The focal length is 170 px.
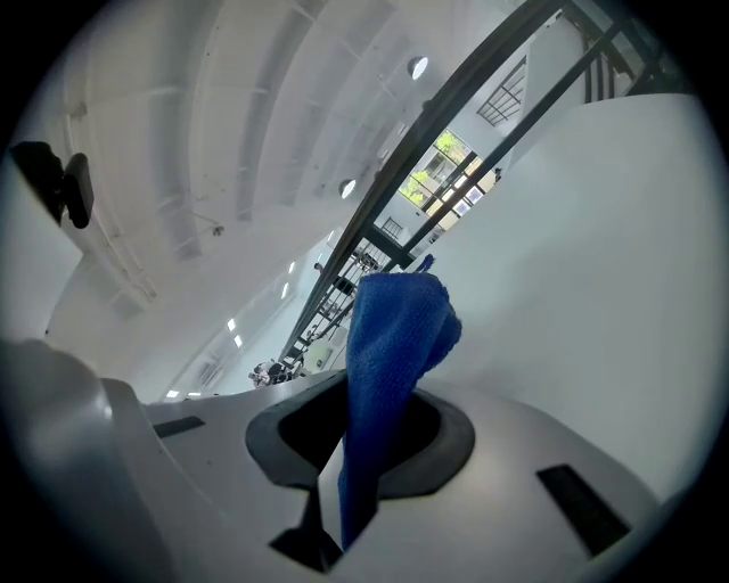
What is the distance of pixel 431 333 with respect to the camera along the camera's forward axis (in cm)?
7.8

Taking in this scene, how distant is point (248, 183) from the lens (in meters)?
2.607

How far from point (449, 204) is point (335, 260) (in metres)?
0.523

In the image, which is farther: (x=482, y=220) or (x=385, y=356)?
(x=482, y=220)

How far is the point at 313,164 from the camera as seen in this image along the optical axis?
362.9 centimetres

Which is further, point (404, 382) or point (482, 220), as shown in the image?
point (482, 220)

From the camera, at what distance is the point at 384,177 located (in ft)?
1.641

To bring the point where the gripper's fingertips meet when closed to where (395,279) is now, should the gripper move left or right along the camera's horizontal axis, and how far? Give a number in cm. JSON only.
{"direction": "right", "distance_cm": 2.4}

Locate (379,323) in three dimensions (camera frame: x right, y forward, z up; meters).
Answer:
(0.007, 0.085, -0.018)

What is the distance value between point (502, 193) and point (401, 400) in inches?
16.69

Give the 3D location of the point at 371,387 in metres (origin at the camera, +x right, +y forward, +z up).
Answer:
(0.003, 0.074, -0.047)

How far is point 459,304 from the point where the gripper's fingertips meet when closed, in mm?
182

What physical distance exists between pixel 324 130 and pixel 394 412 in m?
4.865

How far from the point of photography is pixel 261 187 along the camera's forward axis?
289.9cm

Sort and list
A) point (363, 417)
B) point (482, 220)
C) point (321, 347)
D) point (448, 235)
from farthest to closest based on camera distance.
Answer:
point (321, 347)
point (448, 235)
point (482, 220)
point (363, 417)

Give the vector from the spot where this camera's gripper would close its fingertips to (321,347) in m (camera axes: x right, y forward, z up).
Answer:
(-0.175, 0.581, -0.197)

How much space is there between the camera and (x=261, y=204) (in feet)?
10.386

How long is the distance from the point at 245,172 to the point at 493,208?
12.343 feet

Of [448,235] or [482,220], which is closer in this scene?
[482,220]

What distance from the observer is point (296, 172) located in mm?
3403

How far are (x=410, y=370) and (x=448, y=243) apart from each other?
39.4 cm

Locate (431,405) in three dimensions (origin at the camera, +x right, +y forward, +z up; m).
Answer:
(0.031, 0.068, -0.055)

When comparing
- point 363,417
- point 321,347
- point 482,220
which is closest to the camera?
point 363,417

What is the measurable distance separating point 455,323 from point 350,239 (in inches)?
25.36

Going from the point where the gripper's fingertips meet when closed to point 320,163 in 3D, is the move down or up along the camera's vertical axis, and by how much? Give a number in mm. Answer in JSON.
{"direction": "up", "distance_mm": 3252}

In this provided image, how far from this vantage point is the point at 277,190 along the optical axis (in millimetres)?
3302

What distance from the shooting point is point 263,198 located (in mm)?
3121
